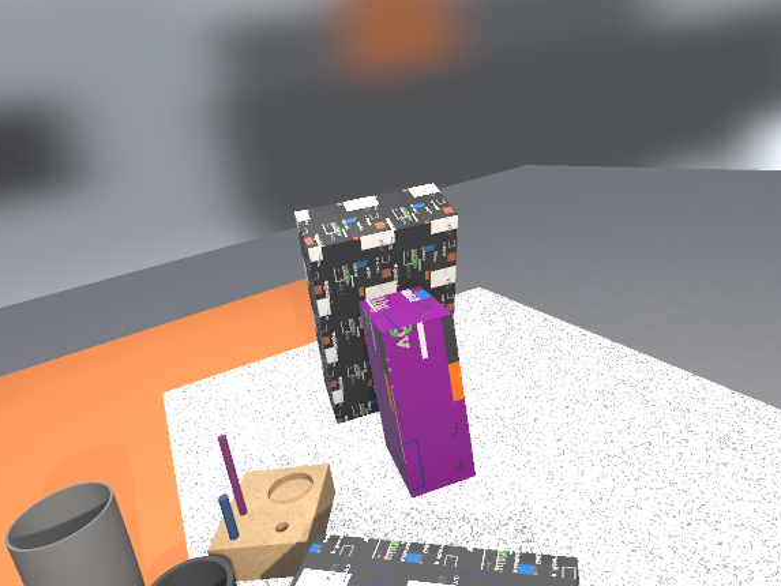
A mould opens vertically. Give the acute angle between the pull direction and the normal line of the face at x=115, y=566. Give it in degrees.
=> 89
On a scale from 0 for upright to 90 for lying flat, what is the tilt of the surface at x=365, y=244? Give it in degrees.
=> 22
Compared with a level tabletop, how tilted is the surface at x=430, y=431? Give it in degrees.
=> 90
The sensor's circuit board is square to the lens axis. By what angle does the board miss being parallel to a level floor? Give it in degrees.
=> 71
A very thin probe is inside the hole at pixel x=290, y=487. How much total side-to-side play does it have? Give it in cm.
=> 3
